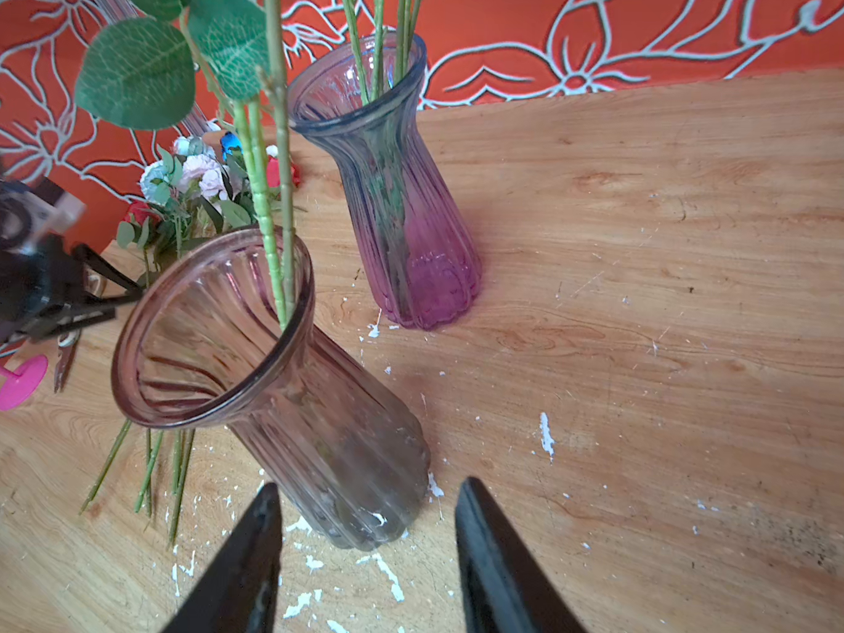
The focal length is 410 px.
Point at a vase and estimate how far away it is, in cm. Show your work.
Location: (420, 258)
Edges: (347, 45), (419, 327)
Size in the image = √((419 − 347)² + (327 − 45)²) = 291 px
Real size ≈ 22.9 cm
Depth = focal length × real size / size in the image = 410 × 22.9 / 291 = 32.3 cm
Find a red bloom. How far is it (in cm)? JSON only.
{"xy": [137, 209], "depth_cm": 67.8}
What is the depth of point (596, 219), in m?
0.41
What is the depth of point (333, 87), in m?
0.30
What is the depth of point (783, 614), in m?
0.21
